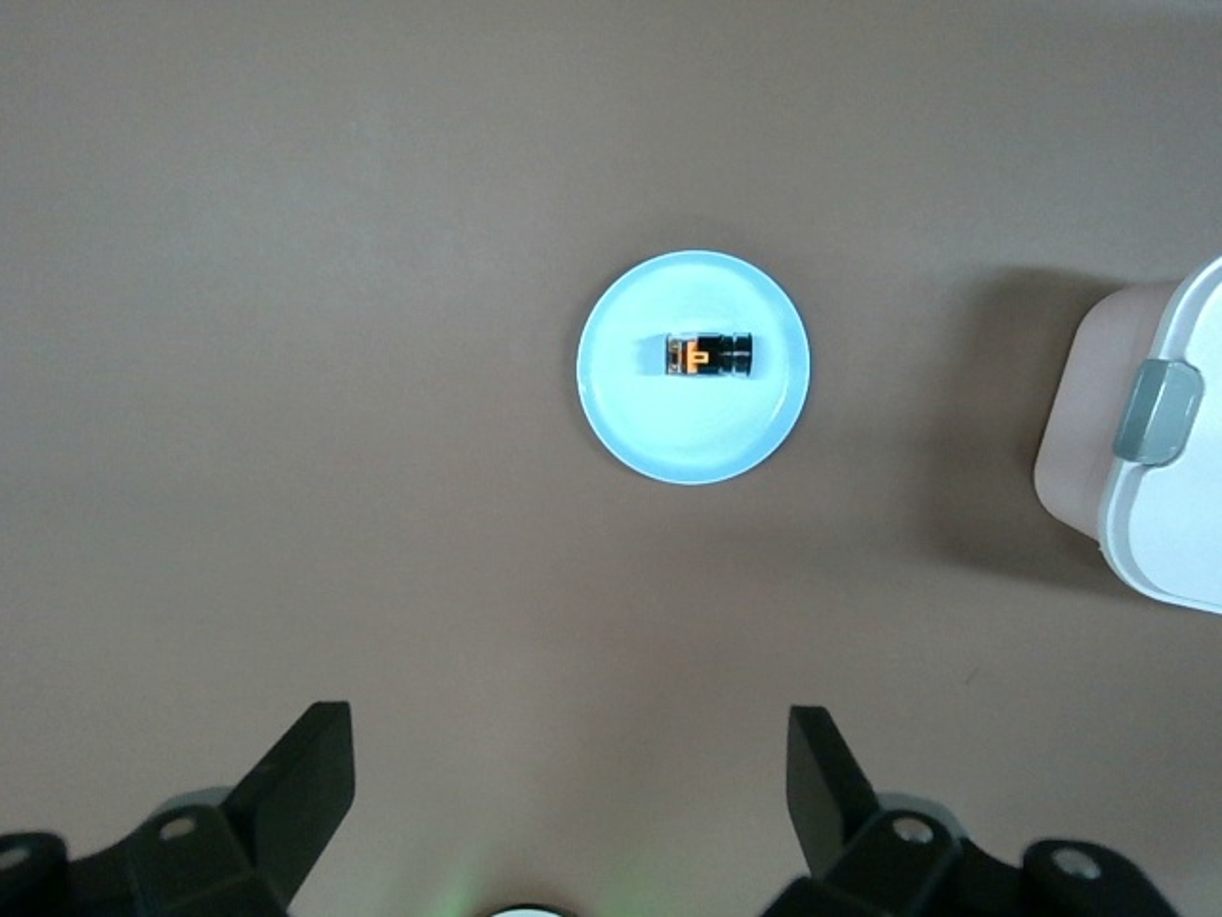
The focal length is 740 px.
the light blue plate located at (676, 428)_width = 18.7 centimetres
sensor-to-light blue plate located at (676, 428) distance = 61.6 centimetres
